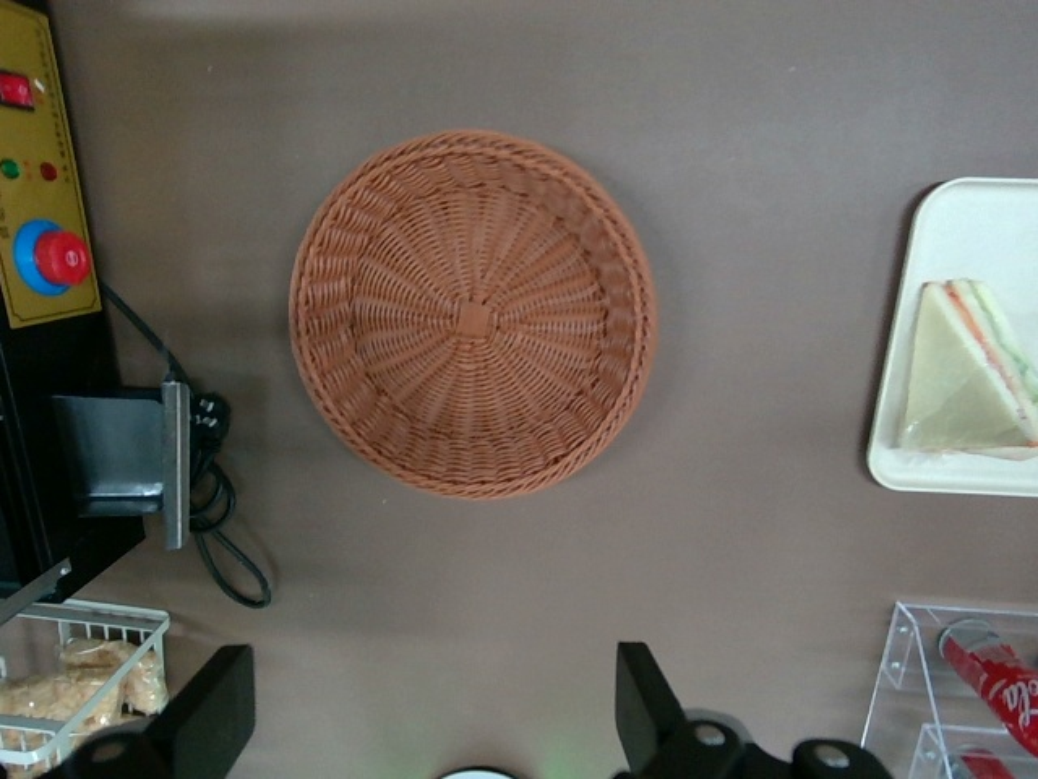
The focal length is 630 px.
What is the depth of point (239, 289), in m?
0.558
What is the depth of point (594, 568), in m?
0.612
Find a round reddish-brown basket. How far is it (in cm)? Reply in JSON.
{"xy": [474, 301], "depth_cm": 53.1}
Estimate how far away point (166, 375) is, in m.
0.579
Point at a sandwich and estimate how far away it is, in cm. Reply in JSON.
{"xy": [970, 377], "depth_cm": 52.9}
